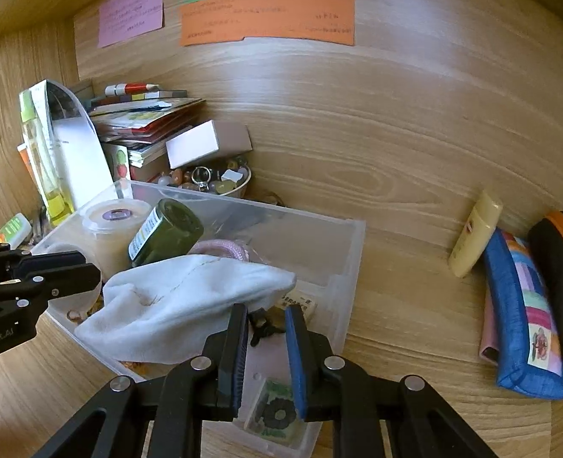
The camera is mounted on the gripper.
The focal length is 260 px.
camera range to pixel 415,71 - 202 millimeters
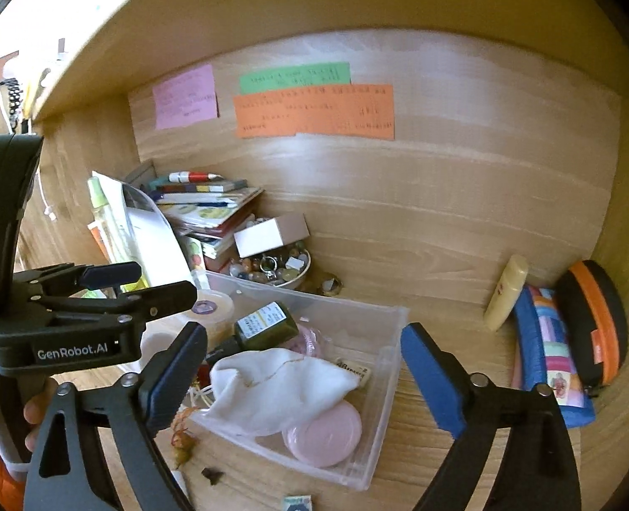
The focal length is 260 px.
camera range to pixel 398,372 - 175 millimeters
